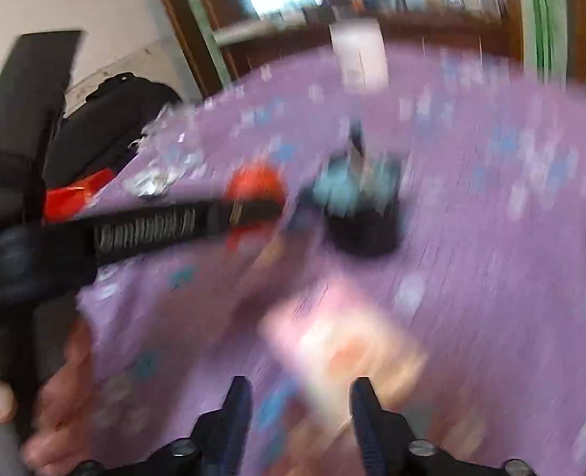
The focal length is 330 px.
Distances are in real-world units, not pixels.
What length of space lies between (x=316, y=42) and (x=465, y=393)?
4.353 feet

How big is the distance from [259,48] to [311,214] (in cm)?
132.5

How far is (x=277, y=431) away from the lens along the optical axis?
150 millimetres

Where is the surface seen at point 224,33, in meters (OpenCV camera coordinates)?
(-0.308, -0.958, 1.271)

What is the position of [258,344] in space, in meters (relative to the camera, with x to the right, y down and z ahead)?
(-0.022, 0.066, 0.196)

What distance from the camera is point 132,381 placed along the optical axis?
7.76 inches

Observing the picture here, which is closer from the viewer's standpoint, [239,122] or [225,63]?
[239,122]

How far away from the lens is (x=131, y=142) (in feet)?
4.077

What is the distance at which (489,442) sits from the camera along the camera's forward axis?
0.115m

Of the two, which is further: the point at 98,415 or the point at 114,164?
the point at 114,164

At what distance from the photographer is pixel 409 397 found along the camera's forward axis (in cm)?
14.7

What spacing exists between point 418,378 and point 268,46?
144.9 cm

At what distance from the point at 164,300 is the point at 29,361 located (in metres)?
0.160

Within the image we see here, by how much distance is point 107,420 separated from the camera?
0.175 metres

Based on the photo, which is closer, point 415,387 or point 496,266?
point 415,387

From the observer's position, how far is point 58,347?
102 millimetres

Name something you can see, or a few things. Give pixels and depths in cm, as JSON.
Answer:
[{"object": "red bag", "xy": [255, 193], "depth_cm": 17.3}, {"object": "black bag", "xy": [106, 118], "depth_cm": 119.7}, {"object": "pink tissue pack", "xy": [343, 347], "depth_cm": 18.0}]

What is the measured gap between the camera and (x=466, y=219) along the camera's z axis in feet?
0.759
